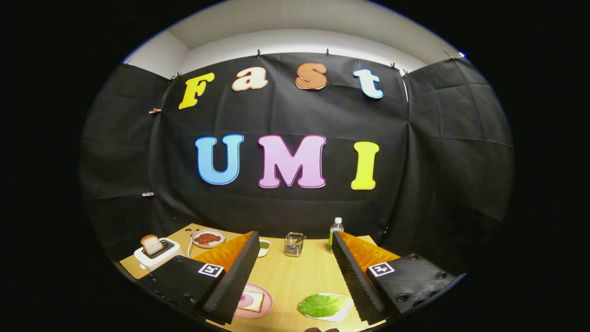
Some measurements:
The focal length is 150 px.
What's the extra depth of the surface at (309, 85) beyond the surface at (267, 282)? About 38.8cm.
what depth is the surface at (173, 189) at About 80.0cm.
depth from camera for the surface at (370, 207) The camera is 81.5cm from the surface at (370, 207).
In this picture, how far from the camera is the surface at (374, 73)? 76.8cm, roughly.
